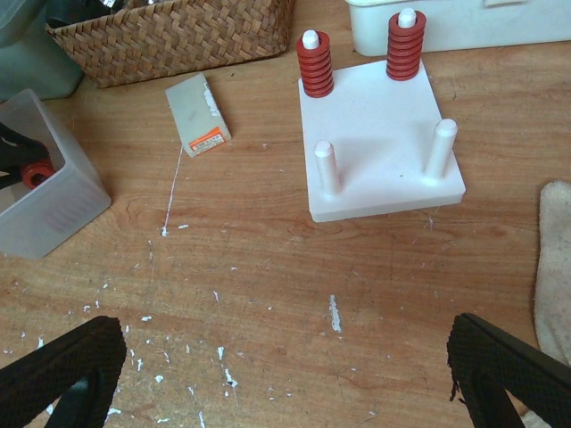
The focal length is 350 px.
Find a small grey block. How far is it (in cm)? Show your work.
Position in the image: (197, 116)
Edge pixels: (176, 124), (216, 106)
Size in the image = √((216 − 176)² + (124 − 106)²) = 44 px
Physical size ≈ 4.7 cm
Distance from the camera = focal length × physical size ÷ size in the image = 350 × 4.7 ÷ 44 = 37.4 cm
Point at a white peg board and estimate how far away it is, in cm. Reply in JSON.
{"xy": [379, 143], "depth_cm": 29.7}
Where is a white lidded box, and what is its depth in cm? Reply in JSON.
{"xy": [465, 22], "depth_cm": 31.1}
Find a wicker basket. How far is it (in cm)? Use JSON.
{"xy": [169, 37], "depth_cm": 36.9}
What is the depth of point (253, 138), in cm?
35.1
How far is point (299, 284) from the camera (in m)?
0.27
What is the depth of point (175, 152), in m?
0.37
